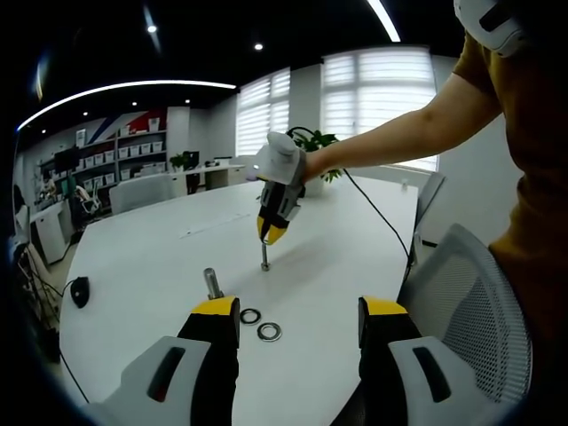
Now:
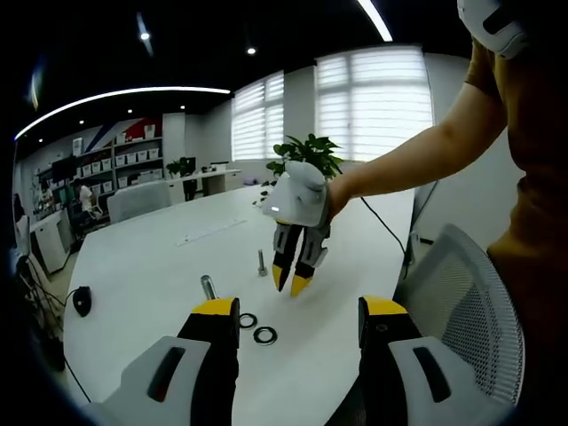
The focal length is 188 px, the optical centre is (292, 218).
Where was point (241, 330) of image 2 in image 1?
[243, 327]
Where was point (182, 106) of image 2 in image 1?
[187, 100]
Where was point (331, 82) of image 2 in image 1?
[337, 81]
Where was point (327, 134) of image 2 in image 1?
[333, 132]
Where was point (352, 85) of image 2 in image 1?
[359, 84]
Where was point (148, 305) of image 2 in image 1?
[148, 298]
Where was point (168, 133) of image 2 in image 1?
[172, 127]
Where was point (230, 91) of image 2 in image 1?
[235, 87]
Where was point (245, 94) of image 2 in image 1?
[251, 90]
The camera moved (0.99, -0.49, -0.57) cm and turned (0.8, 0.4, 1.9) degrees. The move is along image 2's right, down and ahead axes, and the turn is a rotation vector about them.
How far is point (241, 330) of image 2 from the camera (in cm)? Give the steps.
Match in image 1: (243, 327)
Lens distortion: too large to triangulate
Depth by eye ≈ 24.8 cm
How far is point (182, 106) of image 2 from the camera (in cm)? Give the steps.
Match in image 1: (187, 100)
Lens distortion: too large to triangulate
Depth by eye ≈ 389.0 cm
